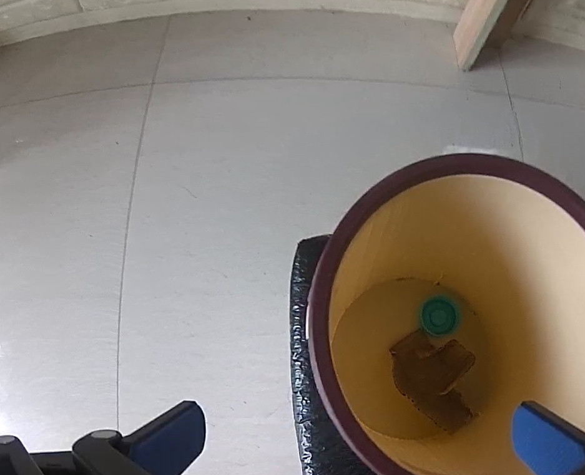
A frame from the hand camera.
the depth at the surface at column 367, row 216?
Answer: Roughly 12.0 inches.
Compare the depth of the surface at column 179, row 199 and the surface at column 309, row 427. Which is farther?
Answer: The surface at column 179, row 199 is deeper.
how far away is the surface at column 388, row 273 from the camera in this shot
Answer: Approximately 19.9 inches.
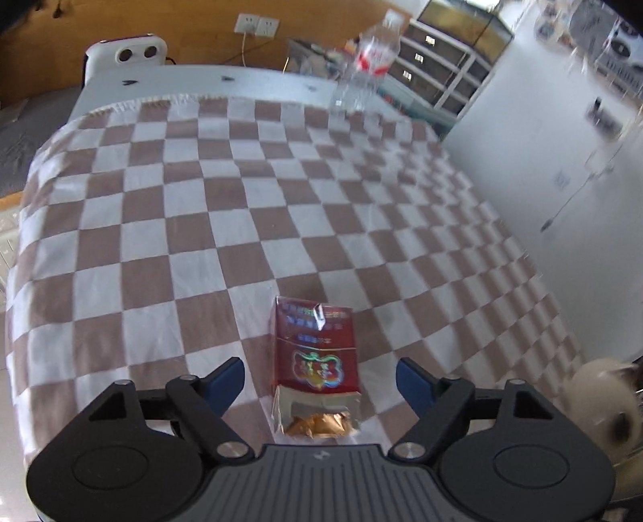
the depth at the surface at column 107, row 260?
Answer: Roughly 6.9 inches.
Compare the depth of the surface at column 512, row 73 and the surface at column 140, row 191. Which is farther?
Answer: The surface at column 512, row 73 is deeper.
how far away is the surface at column 478, row 395 from the camera in this shot
Answer: Approximately 3.2 inches.
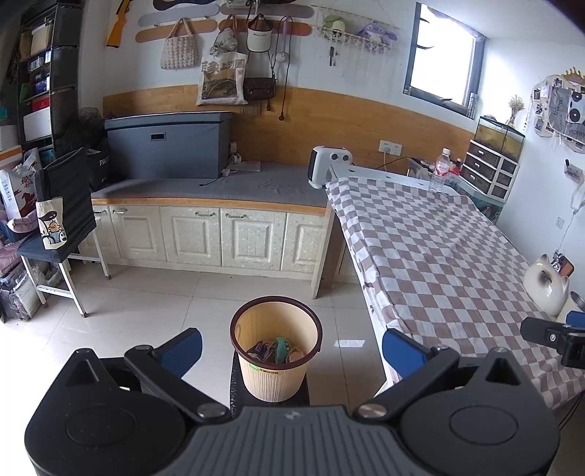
the depth at the surface at column 474, row 68?
Answer: Roughly 51.6 inches.
Compare the depth of the surface at column 374, row 110 and the surface at column 287, row 42. Which is farther?
Answer: The surface at column 374, row 110 is deeper.
how far away is the surface at column 454, row 263 from the camera in this shot
Answer: Approximately 24.7 inches.
